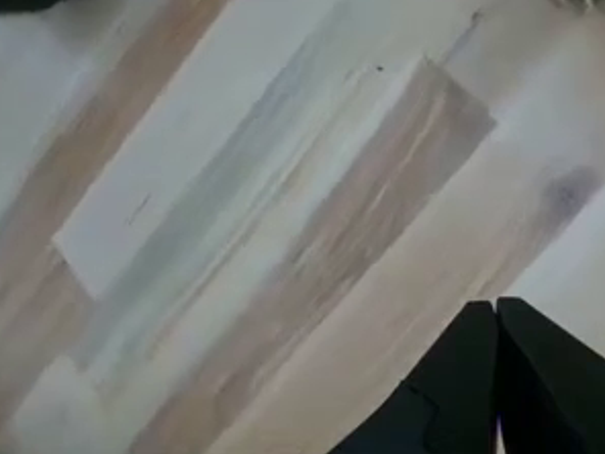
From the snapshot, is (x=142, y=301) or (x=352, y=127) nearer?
(x=352, y=127)

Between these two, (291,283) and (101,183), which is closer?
(291,283)

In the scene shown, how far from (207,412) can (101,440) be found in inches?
2.46

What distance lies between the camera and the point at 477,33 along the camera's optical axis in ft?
0.78

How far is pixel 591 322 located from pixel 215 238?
16.1 cm

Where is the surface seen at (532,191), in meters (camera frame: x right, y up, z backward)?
(0.081, 0.013, -0.224)

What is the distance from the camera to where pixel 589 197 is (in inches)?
8.41

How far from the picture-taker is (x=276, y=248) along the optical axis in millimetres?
281

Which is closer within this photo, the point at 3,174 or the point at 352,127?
the point at 352,127

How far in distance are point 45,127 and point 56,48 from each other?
40 mm

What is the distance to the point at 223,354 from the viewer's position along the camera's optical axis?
0.956 ft

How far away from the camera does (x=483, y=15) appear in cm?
23.8

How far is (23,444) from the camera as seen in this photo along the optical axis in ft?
1.15

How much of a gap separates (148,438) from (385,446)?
10.69 inches

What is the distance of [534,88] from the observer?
0.741 ft

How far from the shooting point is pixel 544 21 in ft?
0.74

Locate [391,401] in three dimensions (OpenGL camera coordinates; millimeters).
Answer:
(9, -18, -70)

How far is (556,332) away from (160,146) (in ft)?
0.84

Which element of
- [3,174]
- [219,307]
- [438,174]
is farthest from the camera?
[3,174]

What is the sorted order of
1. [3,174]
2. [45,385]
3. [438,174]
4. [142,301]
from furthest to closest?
[3,174], [45,385], [142,301], [438,174]

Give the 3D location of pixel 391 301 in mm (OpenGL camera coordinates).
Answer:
(34, -28, -251)

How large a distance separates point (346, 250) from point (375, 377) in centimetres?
5.0

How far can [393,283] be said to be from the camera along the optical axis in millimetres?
252
